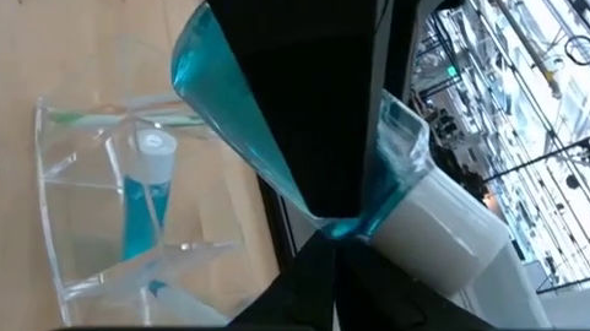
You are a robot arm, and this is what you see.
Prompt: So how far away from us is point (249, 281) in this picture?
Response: 36.3 cm

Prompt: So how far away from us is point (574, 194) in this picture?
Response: 335.1 cm

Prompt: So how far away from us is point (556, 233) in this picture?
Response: 340.1 cm

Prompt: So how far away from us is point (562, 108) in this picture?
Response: 348.8 cm

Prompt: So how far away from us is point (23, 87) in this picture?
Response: 24.0 cm

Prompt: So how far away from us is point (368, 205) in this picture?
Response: 8.3 cm

